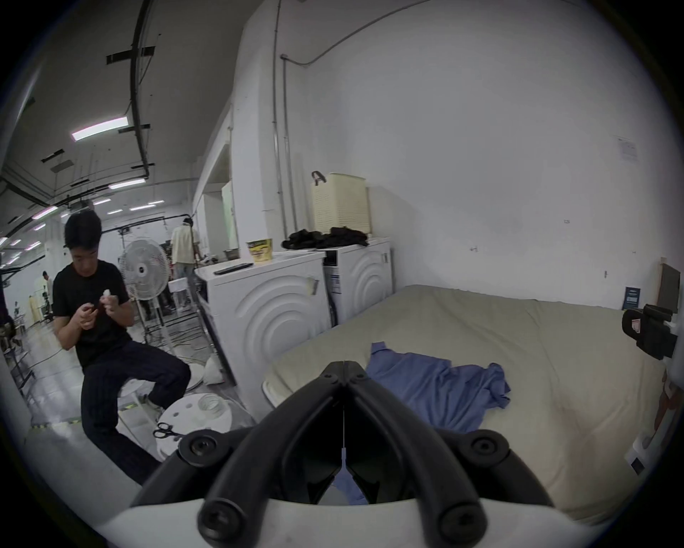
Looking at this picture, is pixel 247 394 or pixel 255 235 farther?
pixel 255 235

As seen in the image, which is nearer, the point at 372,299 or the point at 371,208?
the point at 372,299

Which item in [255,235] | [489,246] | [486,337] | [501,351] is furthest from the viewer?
[255,235]

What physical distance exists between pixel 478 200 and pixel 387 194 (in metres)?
0.717

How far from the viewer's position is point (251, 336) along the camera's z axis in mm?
745

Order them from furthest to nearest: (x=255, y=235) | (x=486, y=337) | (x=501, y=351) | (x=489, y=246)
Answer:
(x=255, y=235) → (x=489, y=246) → (x=486, y=337) → (x=501, y=351)

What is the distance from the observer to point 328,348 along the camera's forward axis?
2.454ft

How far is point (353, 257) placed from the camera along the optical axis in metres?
1.160

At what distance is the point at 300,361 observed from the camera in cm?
68.2

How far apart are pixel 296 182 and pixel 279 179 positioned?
0.637 ft

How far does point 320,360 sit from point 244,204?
1906mm

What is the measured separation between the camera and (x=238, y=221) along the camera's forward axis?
2.171m

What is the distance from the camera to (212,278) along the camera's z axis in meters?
0.637

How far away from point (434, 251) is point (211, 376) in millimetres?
1911

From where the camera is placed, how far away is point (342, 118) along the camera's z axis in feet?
5.237

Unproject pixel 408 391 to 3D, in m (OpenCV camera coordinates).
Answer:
(0.180, 0.321, 0.479)

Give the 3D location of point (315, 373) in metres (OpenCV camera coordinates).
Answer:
(-0.088, 0.323, 0.611)

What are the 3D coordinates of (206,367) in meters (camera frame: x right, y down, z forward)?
(-1.074, 0.733, 1.260)

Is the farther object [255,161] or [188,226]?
[188,226]

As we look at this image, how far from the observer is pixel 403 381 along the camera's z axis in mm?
522

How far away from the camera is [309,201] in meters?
1.969

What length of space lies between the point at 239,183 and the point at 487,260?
246.9cm

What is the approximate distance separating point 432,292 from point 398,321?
1.531 feet
